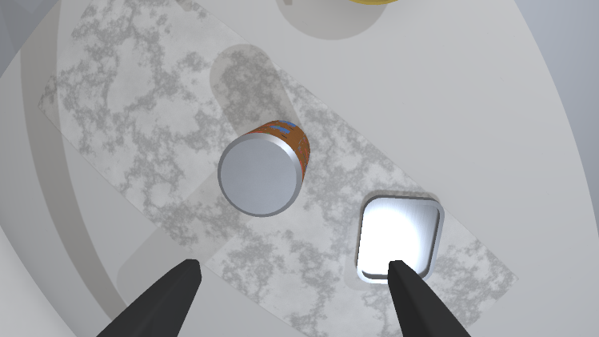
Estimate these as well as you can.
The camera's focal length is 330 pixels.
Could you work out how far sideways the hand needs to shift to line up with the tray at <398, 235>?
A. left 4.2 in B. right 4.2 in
B.
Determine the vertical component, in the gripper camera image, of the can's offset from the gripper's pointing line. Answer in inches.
up 0.7 in
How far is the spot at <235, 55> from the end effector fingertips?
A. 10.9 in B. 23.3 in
A.
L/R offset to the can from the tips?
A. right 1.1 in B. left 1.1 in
B.
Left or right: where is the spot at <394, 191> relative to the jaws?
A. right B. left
A.
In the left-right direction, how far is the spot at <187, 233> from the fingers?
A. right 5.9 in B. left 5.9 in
B.
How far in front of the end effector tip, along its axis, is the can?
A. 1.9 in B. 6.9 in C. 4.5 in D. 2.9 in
C.
